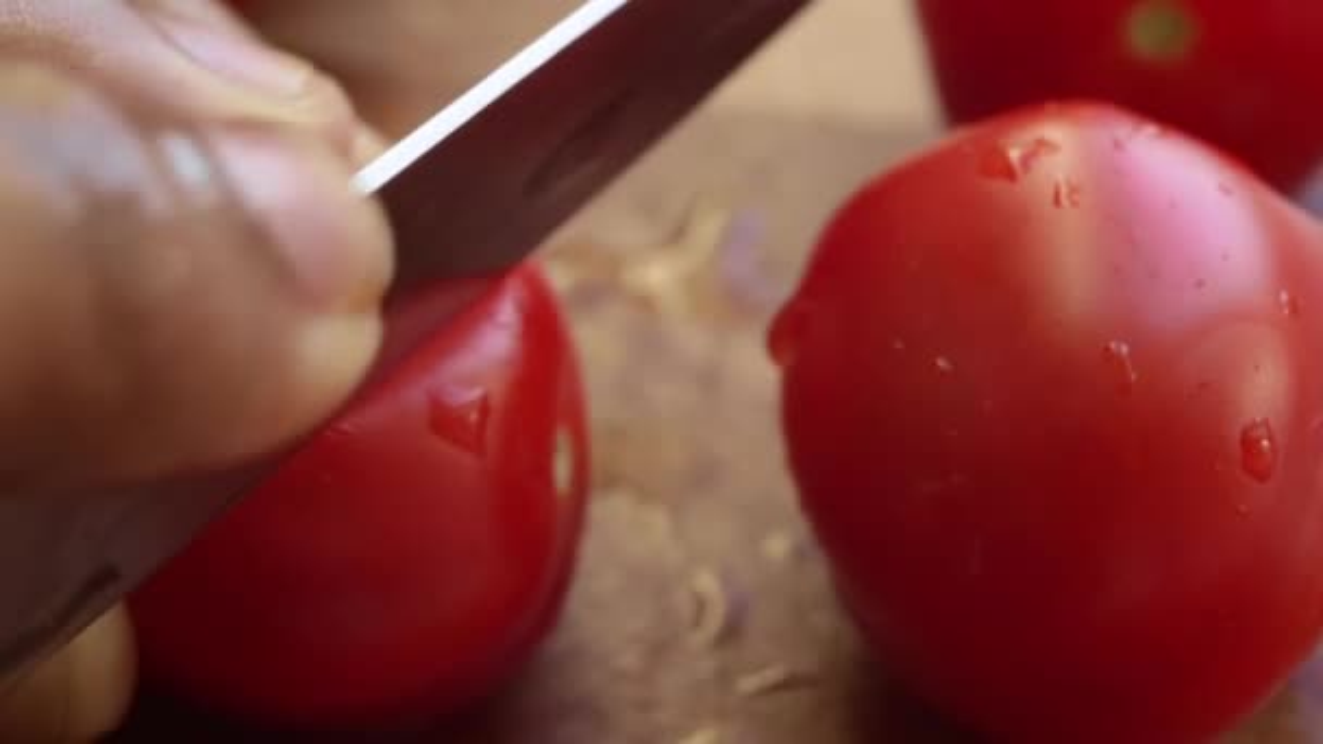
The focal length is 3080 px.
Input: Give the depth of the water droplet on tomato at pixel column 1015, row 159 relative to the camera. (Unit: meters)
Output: 0.302 meters.
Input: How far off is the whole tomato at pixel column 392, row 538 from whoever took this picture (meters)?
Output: 0.294 meters.
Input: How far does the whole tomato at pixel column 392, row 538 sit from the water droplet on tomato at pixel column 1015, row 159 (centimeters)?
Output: 7.1 centimeters.
